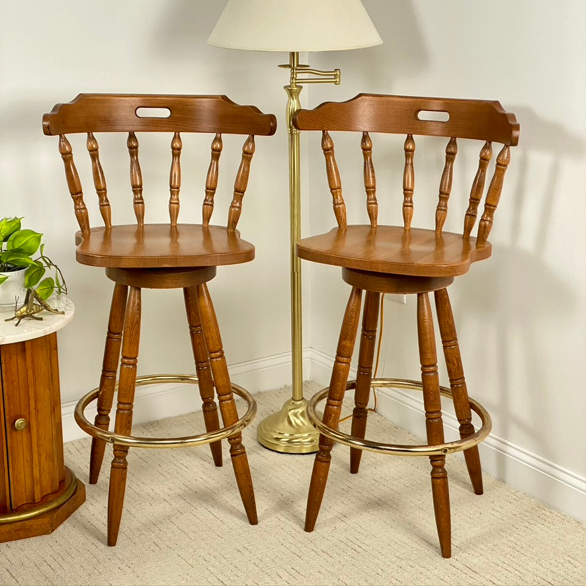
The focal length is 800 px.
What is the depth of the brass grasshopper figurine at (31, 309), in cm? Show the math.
Endpoints: (27, 288), (63, 314)
Actual span ≈ 10.8 cm
Span in the image = √((63 − 27)² + (314 − 288)²) = 44 px
Distance from the camera = focal length × actual span / span in the image = 800 × 10.8 / 44 = 196.4 cm
